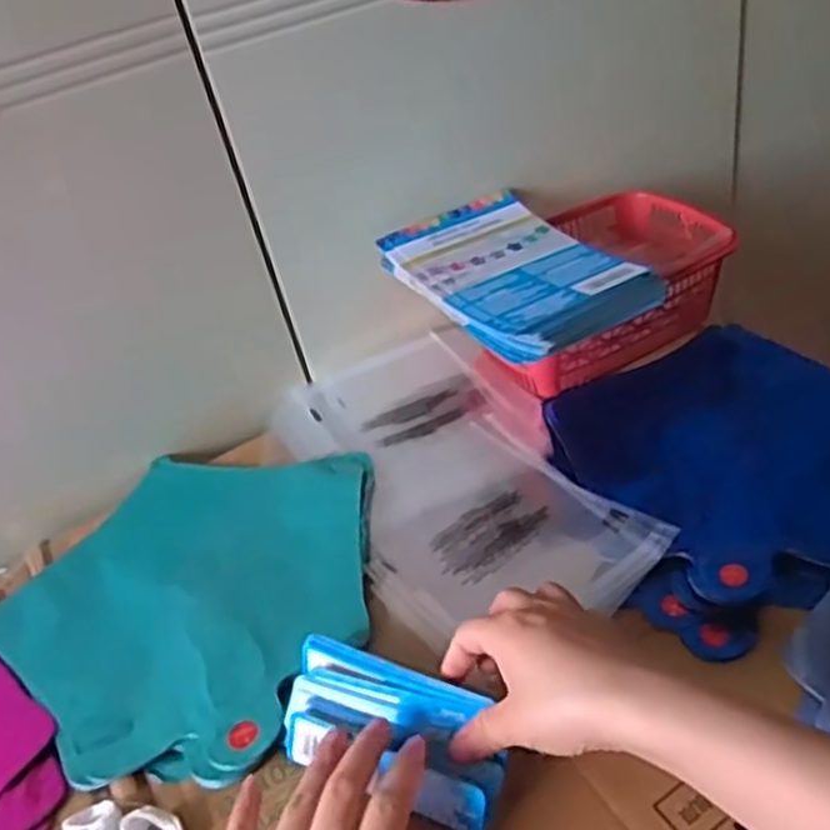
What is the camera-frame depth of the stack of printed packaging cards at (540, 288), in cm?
64.2
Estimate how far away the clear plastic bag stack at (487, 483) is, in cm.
61.7
